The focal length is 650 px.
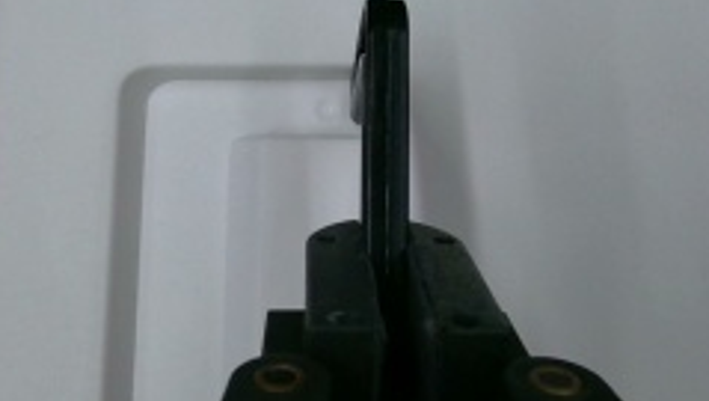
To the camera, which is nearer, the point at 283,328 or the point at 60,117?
the point at 283,328

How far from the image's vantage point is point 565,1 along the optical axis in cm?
13.2

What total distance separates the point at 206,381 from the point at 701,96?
111mm

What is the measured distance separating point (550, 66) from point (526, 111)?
0.033 feet

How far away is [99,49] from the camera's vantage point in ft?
0.453

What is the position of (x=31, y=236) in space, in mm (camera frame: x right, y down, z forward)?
(-67, 7, 129)

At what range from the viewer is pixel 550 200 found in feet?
0.413

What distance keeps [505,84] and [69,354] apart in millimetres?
102

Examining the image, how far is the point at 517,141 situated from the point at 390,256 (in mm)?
50

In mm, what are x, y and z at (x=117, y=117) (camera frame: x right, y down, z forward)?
(-51, -18, 135)

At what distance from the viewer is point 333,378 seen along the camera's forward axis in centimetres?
7.3

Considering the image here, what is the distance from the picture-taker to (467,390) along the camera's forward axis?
0.238 feet

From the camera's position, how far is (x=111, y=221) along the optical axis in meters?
0.131

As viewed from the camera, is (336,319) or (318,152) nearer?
(336,319)

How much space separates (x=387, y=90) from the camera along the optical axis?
9.3 centimetres

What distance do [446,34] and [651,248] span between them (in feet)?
0.187

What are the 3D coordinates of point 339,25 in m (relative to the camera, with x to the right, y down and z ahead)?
(-0.003, -0.036, 0.135)

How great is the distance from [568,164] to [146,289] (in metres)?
0.089

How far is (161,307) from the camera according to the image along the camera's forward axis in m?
0.132

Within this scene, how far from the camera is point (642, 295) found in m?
0.121
